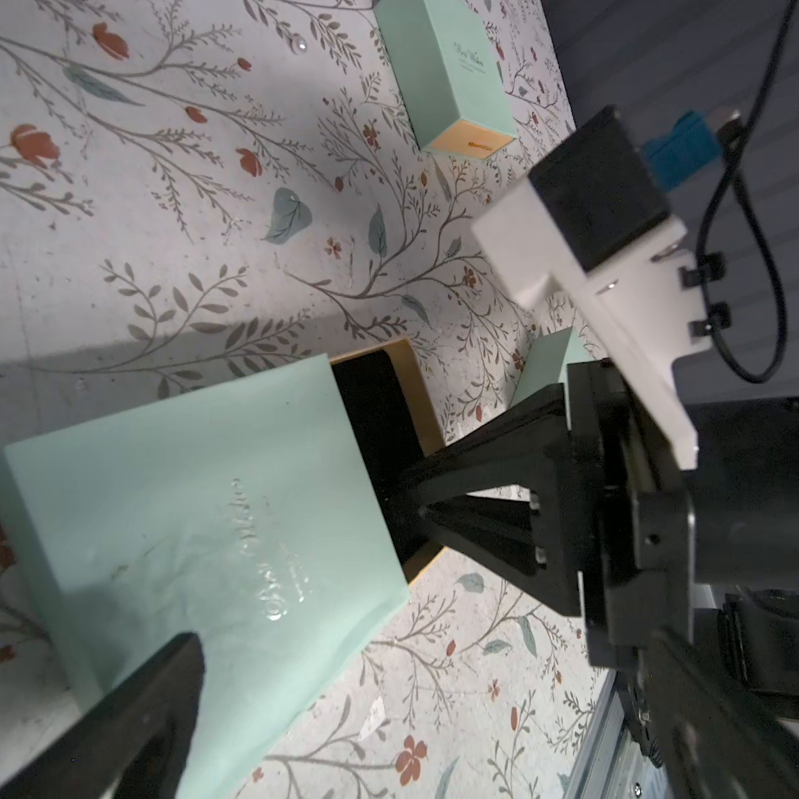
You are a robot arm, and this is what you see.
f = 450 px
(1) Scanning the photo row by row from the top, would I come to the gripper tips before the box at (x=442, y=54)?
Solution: no
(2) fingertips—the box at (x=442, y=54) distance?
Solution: 315 millimetres
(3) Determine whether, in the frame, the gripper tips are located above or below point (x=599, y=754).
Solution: above
